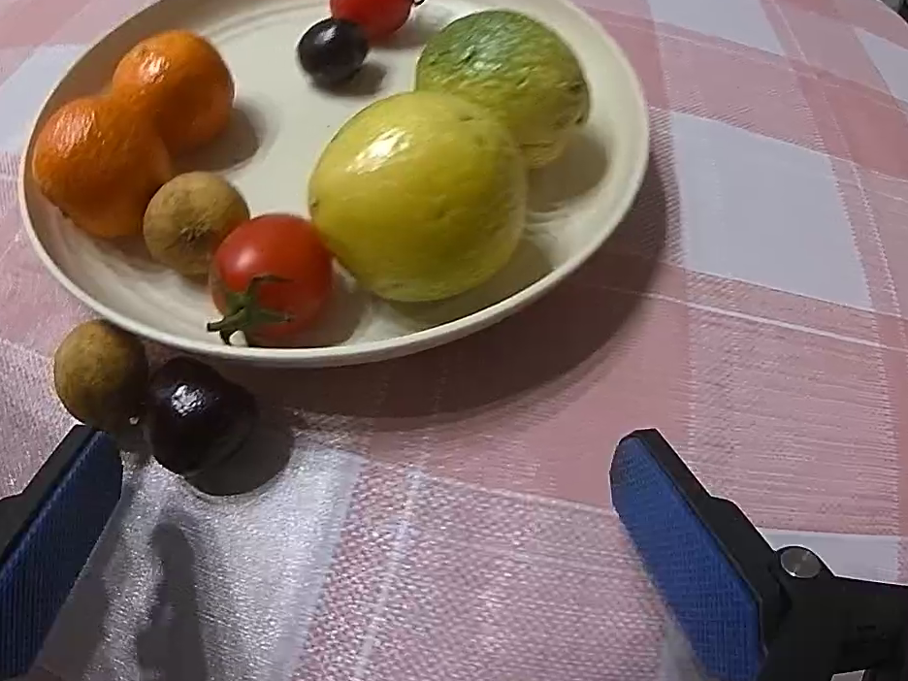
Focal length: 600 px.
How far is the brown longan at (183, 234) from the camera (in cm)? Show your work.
Actual span: about 3.0 cm
Endpoints: (164, 266), (220, 176)
Span in the image = sqrt((220 - 164)^2 + (266 - 176)^2) = 106 px
Depth = focal length * actual span / span in the image = 600 * 3.0 / 106 = 17.0 cm
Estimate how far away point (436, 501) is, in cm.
13.4
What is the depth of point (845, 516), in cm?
11.5
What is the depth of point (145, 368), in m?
0.144
